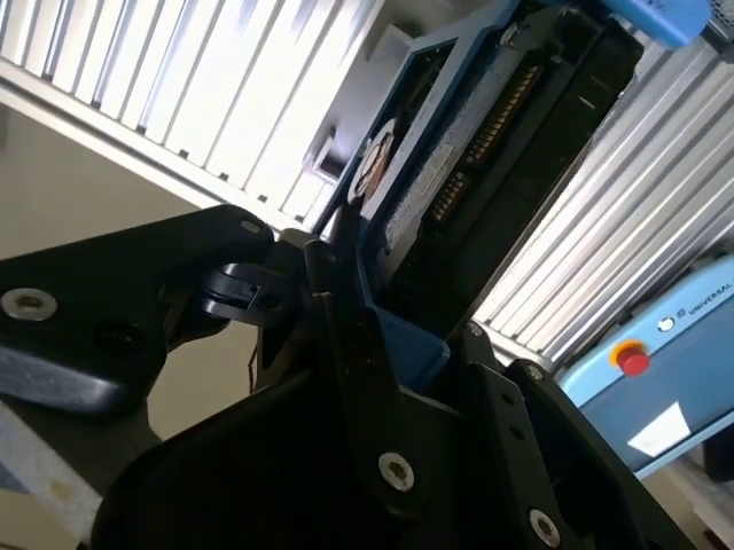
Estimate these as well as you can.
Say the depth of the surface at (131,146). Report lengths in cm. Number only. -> 42.3
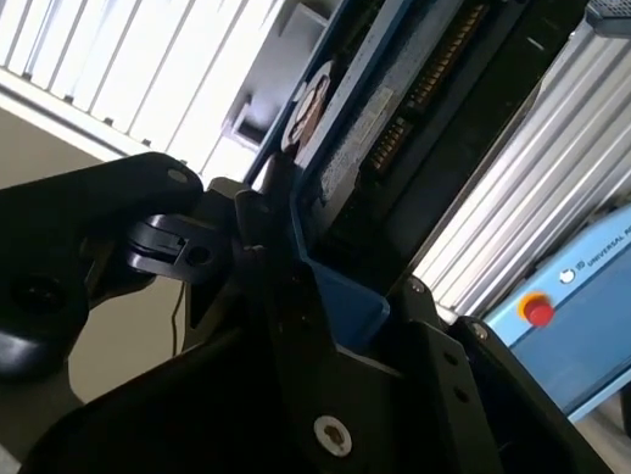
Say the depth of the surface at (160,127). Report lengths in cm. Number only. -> 47.3
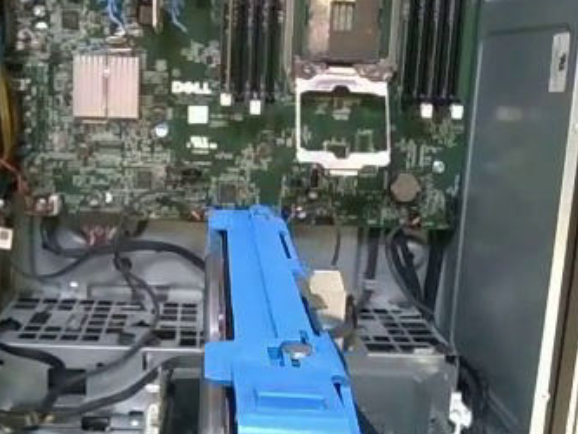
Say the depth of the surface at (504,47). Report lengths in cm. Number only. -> 45.5
